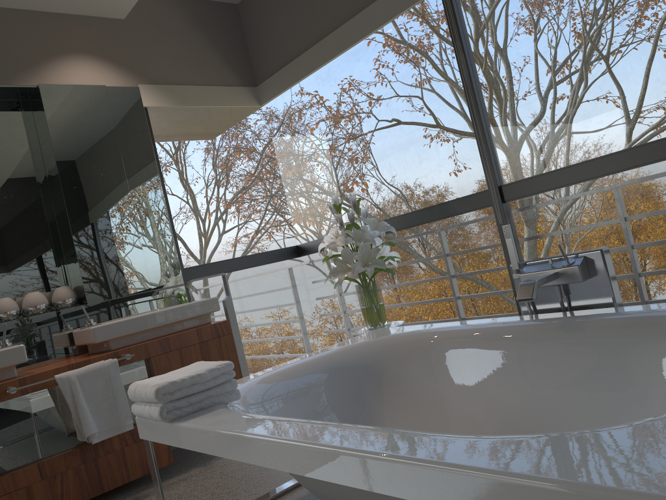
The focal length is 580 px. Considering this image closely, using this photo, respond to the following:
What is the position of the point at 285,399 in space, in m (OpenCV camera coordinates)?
(-0.19, 0.63, 2.34)

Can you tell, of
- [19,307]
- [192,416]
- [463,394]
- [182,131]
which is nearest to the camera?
[192,416]

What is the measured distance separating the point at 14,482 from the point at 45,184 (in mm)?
1752

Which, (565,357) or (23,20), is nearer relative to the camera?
(565,357)

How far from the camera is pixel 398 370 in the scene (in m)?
2.55

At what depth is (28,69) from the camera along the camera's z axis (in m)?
3.40

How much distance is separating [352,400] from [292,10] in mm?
2754

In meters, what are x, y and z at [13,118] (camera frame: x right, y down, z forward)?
(-1.93, -0.76, 3.49)

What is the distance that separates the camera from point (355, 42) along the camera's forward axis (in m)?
3.57

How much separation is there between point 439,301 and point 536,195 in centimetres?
946

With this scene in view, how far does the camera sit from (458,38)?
304 cm

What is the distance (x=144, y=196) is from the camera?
3.70 metres

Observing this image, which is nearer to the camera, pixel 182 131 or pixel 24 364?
pixel 24 364

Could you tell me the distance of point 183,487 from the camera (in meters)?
2.80

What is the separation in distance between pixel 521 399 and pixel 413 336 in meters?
0.59

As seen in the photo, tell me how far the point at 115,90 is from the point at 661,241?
4660 millimetres

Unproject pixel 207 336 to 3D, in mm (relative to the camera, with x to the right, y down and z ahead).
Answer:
(-717, 527, 3304)

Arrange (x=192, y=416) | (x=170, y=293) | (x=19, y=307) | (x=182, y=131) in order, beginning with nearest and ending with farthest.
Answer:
(x=192, y=416)
(x=19, y=307)
(x=170, y=293)
(x=182, y=131)

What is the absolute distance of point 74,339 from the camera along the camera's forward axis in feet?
10.6

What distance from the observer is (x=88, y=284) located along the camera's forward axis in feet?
11.1

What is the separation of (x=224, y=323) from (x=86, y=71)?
1.81 m

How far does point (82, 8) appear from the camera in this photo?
3.58 metres
